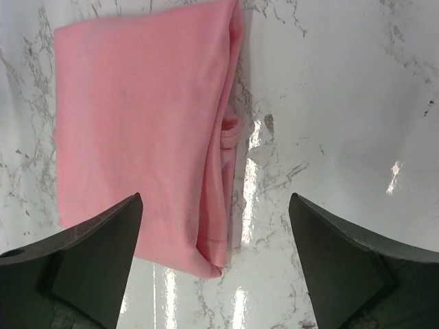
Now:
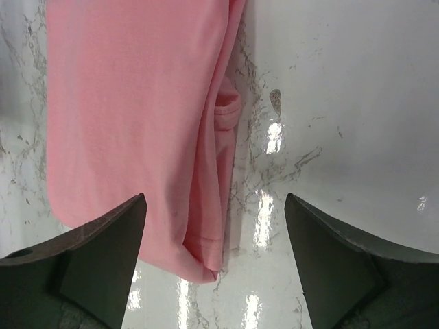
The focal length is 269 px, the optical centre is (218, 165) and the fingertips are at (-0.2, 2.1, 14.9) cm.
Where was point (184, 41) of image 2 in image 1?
[191, 75]
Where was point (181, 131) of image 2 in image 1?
[192, 151]
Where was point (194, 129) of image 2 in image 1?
[203, 149]
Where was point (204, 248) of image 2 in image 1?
[211, 248]
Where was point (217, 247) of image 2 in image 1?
[222, 247]
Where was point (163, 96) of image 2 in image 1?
[174, 121]
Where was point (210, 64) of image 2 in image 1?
[216, 96]
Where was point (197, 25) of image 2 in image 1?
[204, 62]
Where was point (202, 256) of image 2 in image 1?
[210, 255]
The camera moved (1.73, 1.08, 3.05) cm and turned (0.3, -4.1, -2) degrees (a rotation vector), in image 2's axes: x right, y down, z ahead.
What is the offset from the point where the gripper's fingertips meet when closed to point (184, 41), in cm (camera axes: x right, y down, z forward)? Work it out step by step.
Same point in image 1: (191, 75)
Lens distortion: small
Corrected for the turn = (191, 75) rotated by (-0.3, 4.1, 2) degrees = (213, 76)
Parallax in y = 76 - 41 = 35 px
Pixels from centre = 76 - 165 = -89 px
Depth = (focal length * move down - pixels from centre * move ahead) / parallax = (269 * 1.08 - (-89) * 3.05) / 35 = (290.52 - (-271.45)) / 35 = 561.97 / 35 = 16.1 cm
Right of the camera = (x - centre x) * depth / focal length = (184 - 218) * 16.1 / 269 = -2.0 cm
Down from the camera = (y - centre y) * depth / focal length = (41 - 165) * 16.1 / 269 = -7.4 cm
Offset = (right, down, depth) - fingertips = (-2.0, -7.4, 16.1) - (-0.2, 2.1, 14.9) = (-1.8, -9.5, 1.2) cm
If I closed now, would that point be between the fingertips? no
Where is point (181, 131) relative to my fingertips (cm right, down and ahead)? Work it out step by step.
Same point in image 1: (192, 151)
Lens distortion: small
Corrected for the turn = (192, 151) rotated by (-0.3, 4.1, 2) degrees = (212, 152)
Parallax in x = 212 - 181 = 31 px
Pixels from centre = 212 - 218 = -6 px
Depth = (focal length * move right - pixels from centre * move ahead) / parallax = (269 * 1.73 - (-6) * 3.05) / 31 = (465.37 - (-18.3)) / 31 = 483.67 / 31 = 15.6 cm
Right of the camera = (x - centre x) * depth / focal length = (181 - 218) * 15.6 / 269 = -2.1 cm
Down from the camera = (y - centre y) * depth / focal length = (131 - 165) * 15.6 / 269 = -2.0 cm
Offset = (right, down, depth) - fingertips = (-2.1, -2.0, 15.6) - (-0.2, 2.1, 14.9) = (-1.9, -4.1, 0.7) cm
If I closed now, would that point be between the fingertips? no
